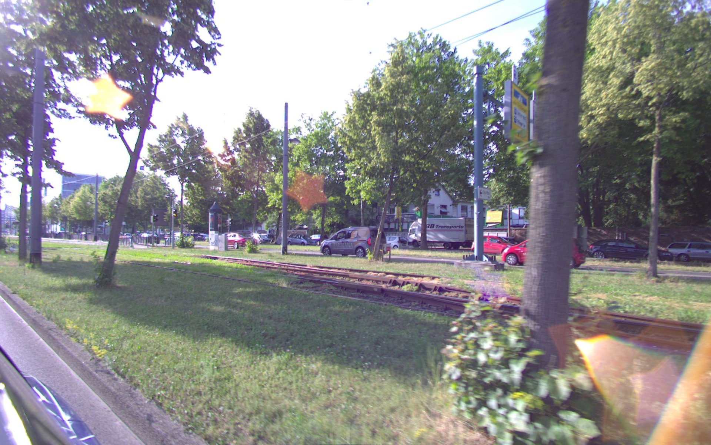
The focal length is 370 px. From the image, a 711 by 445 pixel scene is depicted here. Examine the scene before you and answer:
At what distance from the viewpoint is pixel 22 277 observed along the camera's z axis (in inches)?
396

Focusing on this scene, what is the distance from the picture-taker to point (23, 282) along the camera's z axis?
9152 millimetres

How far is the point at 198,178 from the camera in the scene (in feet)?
95.7

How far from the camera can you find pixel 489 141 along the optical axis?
26665mm

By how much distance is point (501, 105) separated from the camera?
222 centimetres

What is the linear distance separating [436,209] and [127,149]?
52459 mm

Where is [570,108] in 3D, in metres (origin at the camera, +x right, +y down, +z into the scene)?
(1.25, -0.62, 2.09)

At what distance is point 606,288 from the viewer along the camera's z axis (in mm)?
8923

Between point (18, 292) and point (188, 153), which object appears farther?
point (188, 153)

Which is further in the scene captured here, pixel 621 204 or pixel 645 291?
pixel 621 204

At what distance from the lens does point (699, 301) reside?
23.3 ft

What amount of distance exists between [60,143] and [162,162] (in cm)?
1390

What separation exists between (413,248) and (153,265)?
22.1 metres

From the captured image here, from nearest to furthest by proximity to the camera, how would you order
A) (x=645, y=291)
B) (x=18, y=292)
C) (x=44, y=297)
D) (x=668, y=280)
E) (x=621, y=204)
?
1. (x=44, y=297)
2. (x=18, y=292)
3. (x=645, y=291)
4. (x=668, y=280)
5. (x=621, y=204)

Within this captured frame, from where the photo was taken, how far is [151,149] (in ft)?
95.8

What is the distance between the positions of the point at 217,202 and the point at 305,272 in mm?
41463

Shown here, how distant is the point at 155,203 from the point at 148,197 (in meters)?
2.47

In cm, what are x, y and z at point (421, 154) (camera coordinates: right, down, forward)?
(319, -288, 1645)

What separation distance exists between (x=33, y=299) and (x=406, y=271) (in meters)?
10.2

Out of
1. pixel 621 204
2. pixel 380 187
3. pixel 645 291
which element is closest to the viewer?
pixel 645 291

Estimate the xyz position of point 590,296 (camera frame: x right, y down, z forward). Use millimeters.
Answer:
(4980, 1511, 7657)

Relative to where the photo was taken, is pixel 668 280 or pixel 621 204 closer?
pixel 668 280

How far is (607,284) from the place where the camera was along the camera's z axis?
990 centimetres
